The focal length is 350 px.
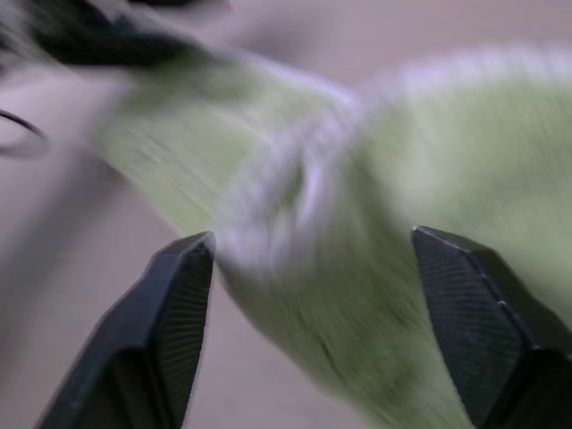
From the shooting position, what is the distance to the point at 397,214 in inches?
4.23

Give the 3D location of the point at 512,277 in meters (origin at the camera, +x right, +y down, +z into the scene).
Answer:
(0.046, 0.012, 0.069)

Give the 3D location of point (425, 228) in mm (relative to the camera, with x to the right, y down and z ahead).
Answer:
(40, 4, 97)

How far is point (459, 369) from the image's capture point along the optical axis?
0.075 m

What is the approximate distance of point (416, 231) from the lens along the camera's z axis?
0.098 metres

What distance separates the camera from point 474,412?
70mm

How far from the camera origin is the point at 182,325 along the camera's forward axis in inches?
2.80

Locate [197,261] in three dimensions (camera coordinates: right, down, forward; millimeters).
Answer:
(-20, 11, 82)

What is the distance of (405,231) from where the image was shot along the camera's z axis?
0.105 metres

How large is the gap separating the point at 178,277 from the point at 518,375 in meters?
0.064

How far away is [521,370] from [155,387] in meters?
0.063

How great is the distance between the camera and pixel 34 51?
190 mm

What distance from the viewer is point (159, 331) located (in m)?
0.060

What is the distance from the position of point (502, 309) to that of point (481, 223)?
45mm

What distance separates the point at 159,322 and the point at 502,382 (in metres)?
0.062

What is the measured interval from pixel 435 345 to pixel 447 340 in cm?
1.2

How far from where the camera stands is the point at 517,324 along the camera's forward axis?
0.194 feet
